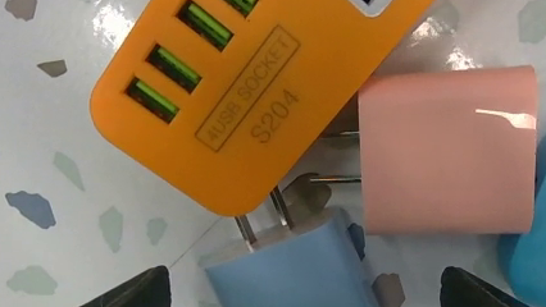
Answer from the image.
Measured sideways from the fingers, the position of the pink block is 1.4 inches right.
In the pointing direction, the distance still to close between the jaws and the pink block is 0.4 inches.
The blue plug at (291, 284) sits 0.5 inches from the gripper's fingertips.
